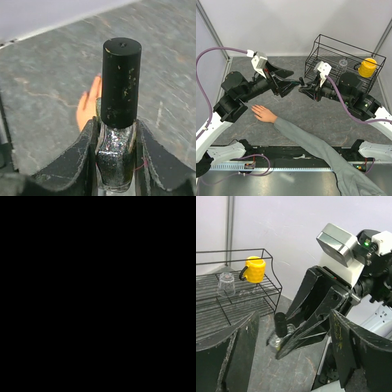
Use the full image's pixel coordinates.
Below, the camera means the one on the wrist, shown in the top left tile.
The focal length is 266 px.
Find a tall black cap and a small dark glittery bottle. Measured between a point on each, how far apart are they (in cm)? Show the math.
Tall black cap: at (121, 83), depth ≈ 10.0 cm
Small dark glittery bottle: at (115, 160), depth ≈ 11.0 cm
Difference across the image ≈ 3.2 cm
Depth difference = 11.0 - 10.0 = 1.0 cm
Total distance = √(difference across the image² + depth difference²) = √(3.2² + 1.0²) = 3.4 cm
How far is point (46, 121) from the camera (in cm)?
58.4
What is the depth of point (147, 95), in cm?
61.3
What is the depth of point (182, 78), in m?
0.64
